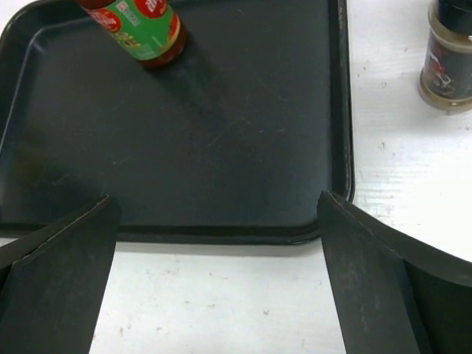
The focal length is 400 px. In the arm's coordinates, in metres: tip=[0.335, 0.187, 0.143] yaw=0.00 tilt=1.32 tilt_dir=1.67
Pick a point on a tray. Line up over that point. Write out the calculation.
Tray: at (209, 158)
Spot straight below the gripper: (291, 256)
Offset right in the picture ≈ -0.056 m
Offset up in the picture ≈ 0.075 m
Picture right, in the arm's axes = (cos(yaw), sin(yaw)) = (cos(0.00), sin(0.00)) = (1.000, 0.000)
Picture up, in the arm's axes = (-sin(yaw), cos(yaw)) = (0.000, 1.000)
Move = offset right * picture right + offset up * picture up = -0.056 * (1.000, 0.000) + 0.075 * (0.000, 1.000) = (-0.056, 0.075) m
Goal = tip + move = (0.335, 0.187) + (-0.056, 0.075) = (0.279, 0.262) m
Distance to move = sqrt((-0.056)^2 + 0.075^2) = 0.094 m
Lined up before the move (within 0.02 m)? 0.094 >= 0.02, so no
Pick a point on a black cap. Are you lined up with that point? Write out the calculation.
Black cap: at (471, 17)
Spot straight below the gripper: (291, 256)
Offset right in the picture ≈ 0.108 m
Offset up in the picture ≈ 0.079 m
Picture right, in the arm's axes = (cos(yaw), sin(yaw)) = (cos(0.00), sin(0.00)) = (1.000, 0.000)
Picture up, in the arm's axes = (-sin(yaw), cos(yaw)) = (0.000, 1.000)
Move = offset right * picture right + offset up * picture up = 0.108 * (1.000, 0.000) + 0.079 * (0.000, 1.000) = (0.108, 0.079) m
Goal = tip + move = (0.335, 0.187) + (0.108, 0.079) = (0.443, 0.266) m
Distance to move = sqrt(0.108^2 + 0.079^2) = 0.134 m
Lined up (within 0.02 m)? 0.134 >= 0.02, so no
